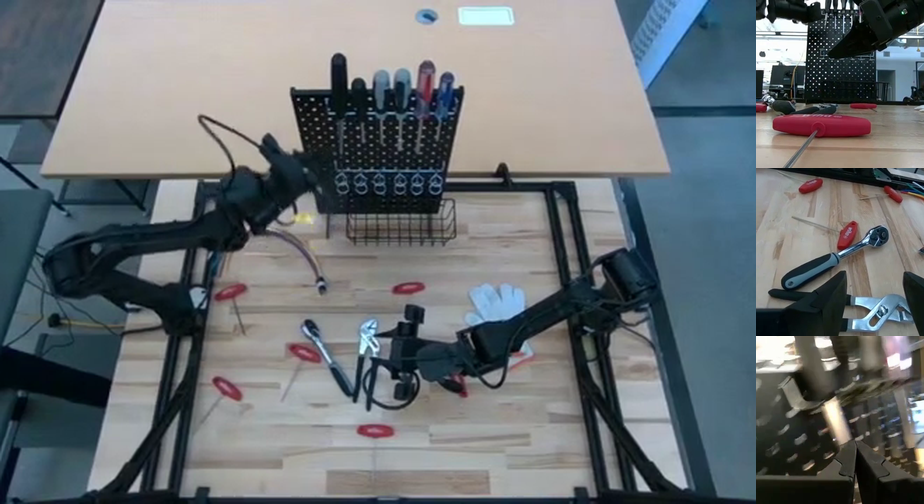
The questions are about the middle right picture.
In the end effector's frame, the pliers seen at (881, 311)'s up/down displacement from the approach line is 3 in down.
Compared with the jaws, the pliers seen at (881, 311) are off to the right.
